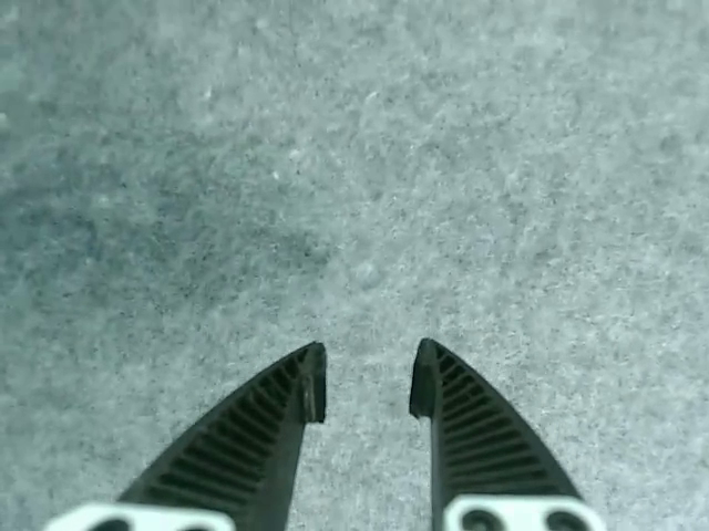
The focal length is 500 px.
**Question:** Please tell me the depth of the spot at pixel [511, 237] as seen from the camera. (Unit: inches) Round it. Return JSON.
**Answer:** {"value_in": 7}

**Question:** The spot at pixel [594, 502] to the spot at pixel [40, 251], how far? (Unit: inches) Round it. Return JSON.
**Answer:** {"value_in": 8}

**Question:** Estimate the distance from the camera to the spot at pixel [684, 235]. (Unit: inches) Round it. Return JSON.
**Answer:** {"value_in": 7}

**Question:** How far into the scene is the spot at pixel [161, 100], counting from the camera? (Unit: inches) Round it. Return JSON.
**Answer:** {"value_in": 6}

